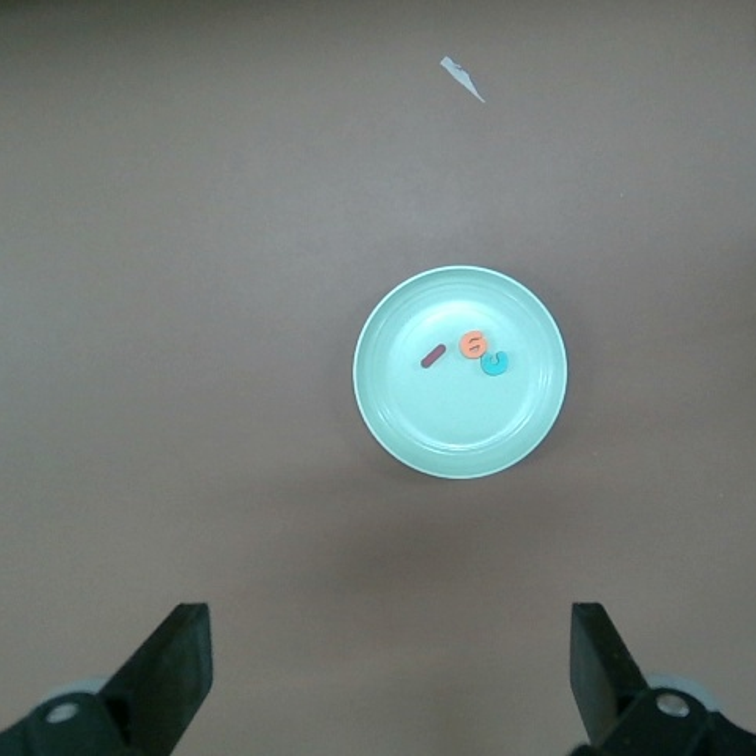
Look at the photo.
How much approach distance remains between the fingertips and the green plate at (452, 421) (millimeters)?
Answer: 422
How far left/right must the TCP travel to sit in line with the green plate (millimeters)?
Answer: right 30
